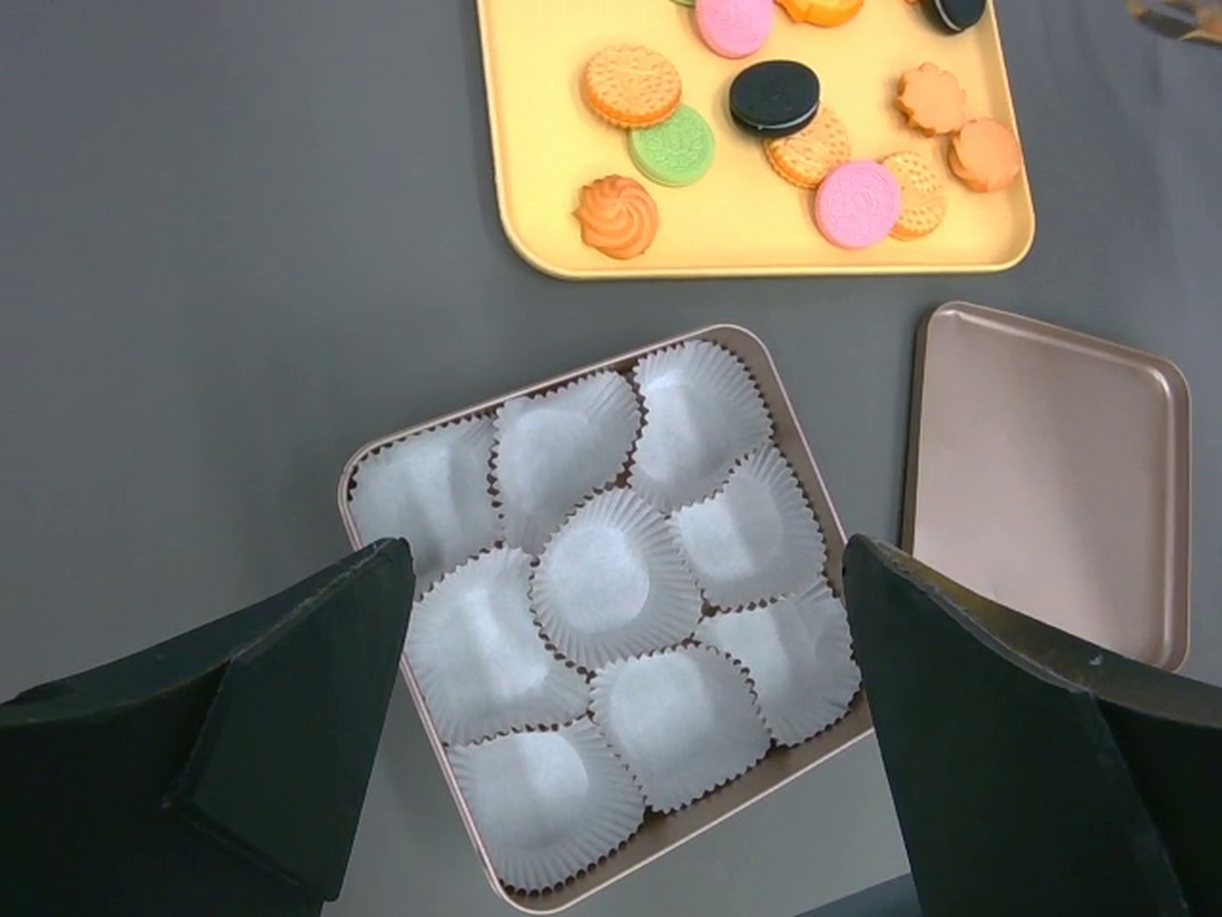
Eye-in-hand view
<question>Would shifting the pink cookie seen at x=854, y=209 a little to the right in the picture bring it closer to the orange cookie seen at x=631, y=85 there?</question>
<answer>no</answer>
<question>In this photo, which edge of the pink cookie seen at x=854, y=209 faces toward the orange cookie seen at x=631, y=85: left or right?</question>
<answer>left</answer>
